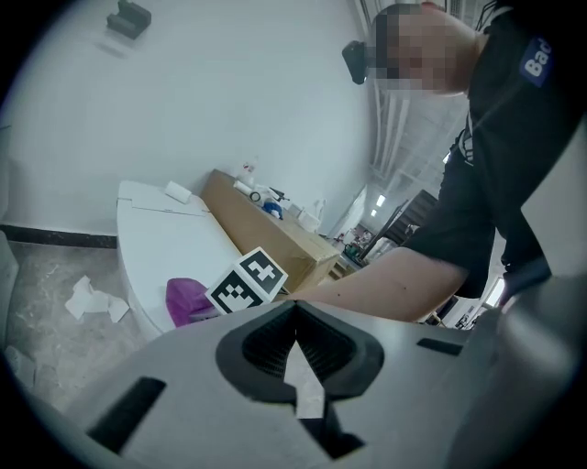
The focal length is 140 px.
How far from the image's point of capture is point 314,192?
5.886ft

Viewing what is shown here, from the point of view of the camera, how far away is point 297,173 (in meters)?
1.31

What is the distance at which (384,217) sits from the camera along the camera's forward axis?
4752mm

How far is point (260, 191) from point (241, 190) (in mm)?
93

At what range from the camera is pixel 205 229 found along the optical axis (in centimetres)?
47.7

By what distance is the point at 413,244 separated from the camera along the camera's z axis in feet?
0.62

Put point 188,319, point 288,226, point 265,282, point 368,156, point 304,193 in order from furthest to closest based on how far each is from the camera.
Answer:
point 368,156 → point 304,193 → point 288,226 → point 188,319 → point 265,282

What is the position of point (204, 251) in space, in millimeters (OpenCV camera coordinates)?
(-278, 53, 392)

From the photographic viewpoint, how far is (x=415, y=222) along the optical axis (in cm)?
286.7

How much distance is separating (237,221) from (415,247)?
1.910ft

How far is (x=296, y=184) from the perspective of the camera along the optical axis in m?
1.42

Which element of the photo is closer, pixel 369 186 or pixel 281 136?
pixel 281 136

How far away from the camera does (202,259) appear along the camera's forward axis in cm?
36.0

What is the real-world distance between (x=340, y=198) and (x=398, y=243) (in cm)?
237.7

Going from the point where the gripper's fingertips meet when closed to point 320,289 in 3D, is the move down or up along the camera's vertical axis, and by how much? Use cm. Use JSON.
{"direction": "down", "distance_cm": 2.4}

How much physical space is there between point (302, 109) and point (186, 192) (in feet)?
3.28

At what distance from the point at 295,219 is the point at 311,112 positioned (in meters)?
0.90

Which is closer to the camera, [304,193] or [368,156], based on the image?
[304,193]

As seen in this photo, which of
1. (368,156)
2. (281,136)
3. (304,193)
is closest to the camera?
(281,136)

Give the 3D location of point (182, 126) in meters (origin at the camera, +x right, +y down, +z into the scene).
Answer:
(-0.526, -0.515, 0.453)

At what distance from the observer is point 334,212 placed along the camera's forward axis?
2968 millimetres

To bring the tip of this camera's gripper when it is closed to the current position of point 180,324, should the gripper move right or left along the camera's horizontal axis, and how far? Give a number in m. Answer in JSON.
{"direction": "left", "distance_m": 0.213}

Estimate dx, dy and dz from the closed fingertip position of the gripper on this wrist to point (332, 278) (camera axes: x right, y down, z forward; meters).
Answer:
(0.691, 0.745, 2.261)

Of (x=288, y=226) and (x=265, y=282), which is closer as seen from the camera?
(x=265, y=282)

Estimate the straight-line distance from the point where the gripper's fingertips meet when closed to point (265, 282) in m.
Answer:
0.07

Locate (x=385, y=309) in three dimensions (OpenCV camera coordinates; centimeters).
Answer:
(11.6, 9.4, 14.3)

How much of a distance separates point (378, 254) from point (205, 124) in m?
3.92
